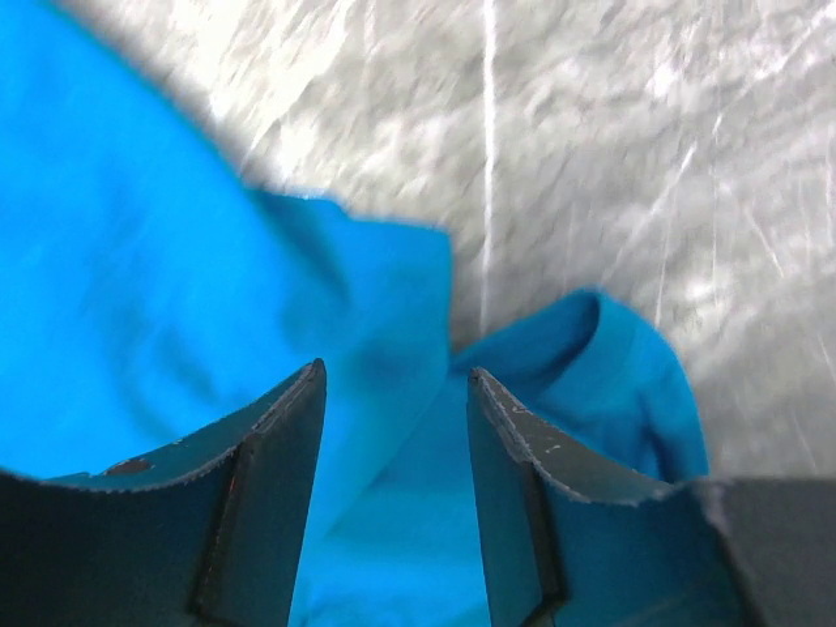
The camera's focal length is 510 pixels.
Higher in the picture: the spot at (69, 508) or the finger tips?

the finger tips

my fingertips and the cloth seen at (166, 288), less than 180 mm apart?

yes

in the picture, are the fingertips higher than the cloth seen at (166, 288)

no

